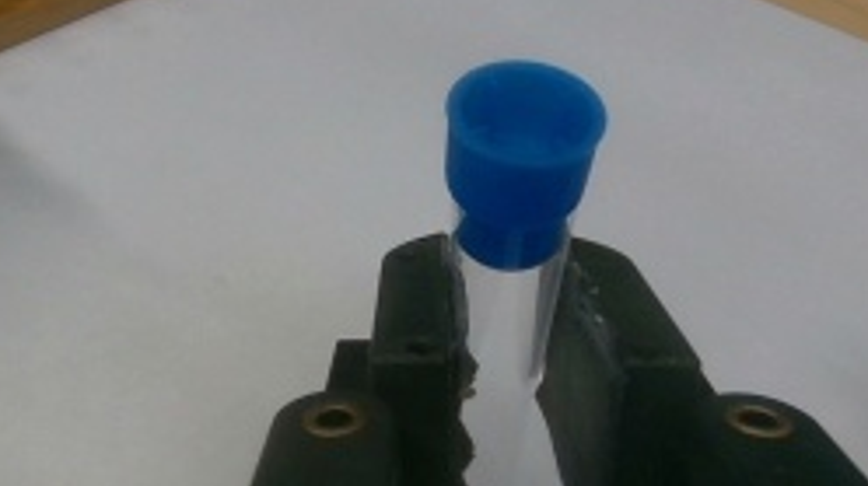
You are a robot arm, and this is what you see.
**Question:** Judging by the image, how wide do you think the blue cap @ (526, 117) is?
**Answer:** 13 millimeters

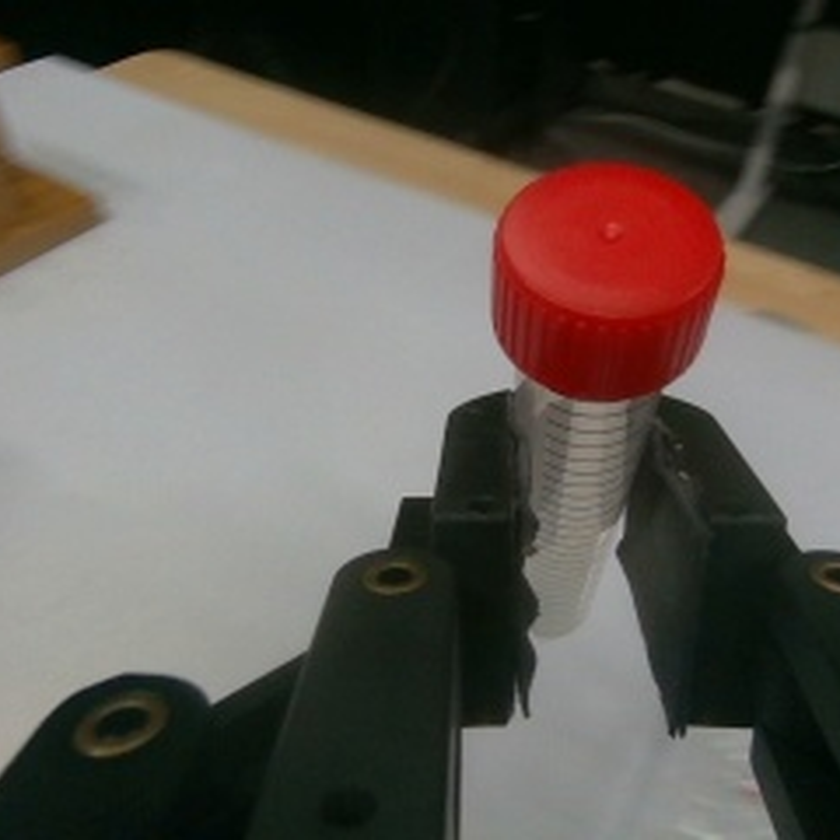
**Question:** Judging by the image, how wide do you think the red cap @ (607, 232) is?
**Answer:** 17 millimeters

